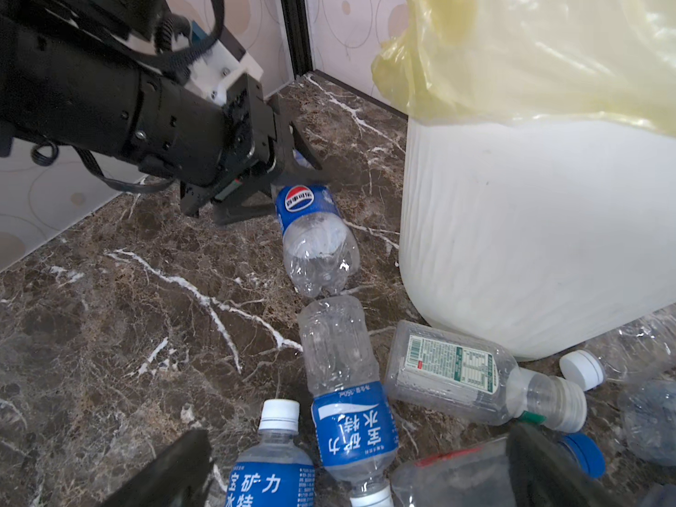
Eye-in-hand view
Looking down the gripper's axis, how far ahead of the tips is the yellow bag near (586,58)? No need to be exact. About 43 mm.
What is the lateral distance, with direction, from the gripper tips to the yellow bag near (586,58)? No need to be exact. Right 68 mm.
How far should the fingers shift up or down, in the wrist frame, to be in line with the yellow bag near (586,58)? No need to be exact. Up 98 mm.
